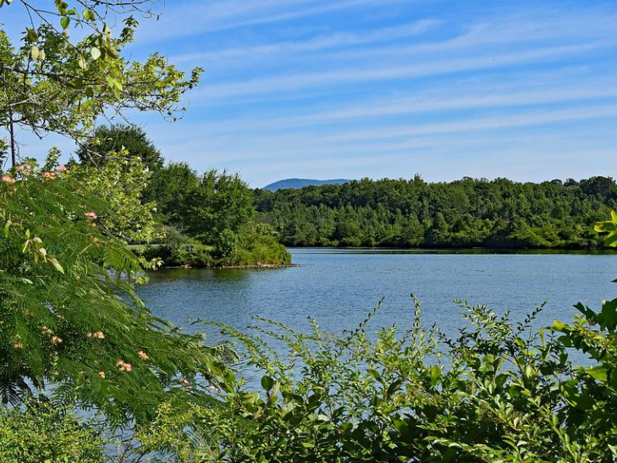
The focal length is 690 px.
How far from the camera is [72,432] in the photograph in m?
3.62

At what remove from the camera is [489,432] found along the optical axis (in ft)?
7.72

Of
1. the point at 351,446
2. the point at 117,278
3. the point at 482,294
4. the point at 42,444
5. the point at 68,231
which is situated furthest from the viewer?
the point at 482,294

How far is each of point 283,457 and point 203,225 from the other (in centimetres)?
4561

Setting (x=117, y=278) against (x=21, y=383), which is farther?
(x=117, y=278)

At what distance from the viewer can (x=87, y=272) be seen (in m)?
5.66

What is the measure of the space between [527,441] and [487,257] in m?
61.1

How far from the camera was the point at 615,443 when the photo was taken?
7.33 ft

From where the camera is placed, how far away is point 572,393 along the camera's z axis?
7.73 ft

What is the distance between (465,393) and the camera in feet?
7.61

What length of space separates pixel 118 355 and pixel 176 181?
2103 inches

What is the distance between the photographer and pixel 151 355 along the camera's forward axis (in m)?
5.20

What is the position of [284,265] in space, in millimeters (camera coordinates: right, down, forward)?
(-1684, 2408, 49275)

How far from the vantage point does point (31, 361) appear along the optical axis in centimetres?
425

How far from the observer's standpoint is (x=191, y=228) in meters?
48.3

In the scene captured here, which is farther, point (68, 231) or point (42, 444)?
point (68, 231)

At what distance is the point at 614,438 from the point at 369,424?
87cm

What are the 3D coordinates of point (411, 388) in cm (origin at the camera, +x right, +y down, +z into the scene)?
(39, 59, 262)

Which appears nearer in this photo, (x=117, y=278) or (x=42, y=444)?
(x=42, y=444)

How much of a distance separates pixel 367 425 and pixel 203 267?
4375 centimetres

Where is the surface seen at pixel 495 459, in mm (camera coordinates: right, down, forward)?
(540, 657, 1993)

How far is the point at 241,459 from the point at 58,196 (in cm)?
367

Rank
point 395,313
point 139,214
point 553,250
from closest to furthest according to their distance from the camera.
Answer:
1. point 139,214
2. point 395,313
3. point 553,250
